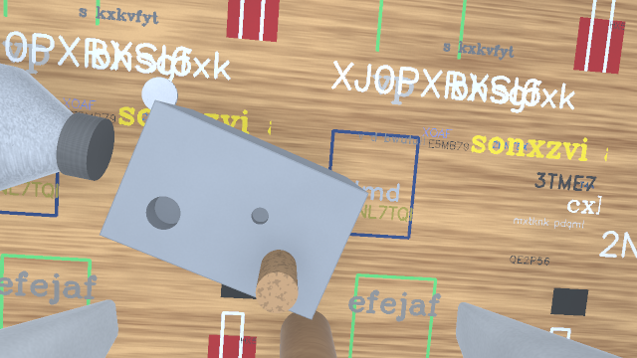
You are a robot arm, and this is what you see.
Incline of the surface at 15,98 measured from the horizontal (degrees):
52
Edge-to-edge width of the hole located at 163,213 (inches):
0.5
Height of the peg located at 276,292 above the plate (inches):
1.2
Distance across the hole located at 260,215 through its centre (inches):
0.3
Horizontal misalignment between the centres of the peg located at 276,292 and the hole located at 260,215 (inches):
0.9
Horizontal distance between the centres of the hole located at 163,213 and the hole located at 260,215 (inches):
1.5
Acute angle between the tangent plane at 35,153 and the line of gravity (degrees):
54
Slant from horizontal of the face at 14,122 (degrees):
34
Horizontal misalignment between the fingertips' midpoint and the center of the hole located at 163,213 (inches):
2.1
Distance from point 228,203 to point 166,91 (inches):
3.7
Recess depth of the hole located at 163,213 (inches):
0.5
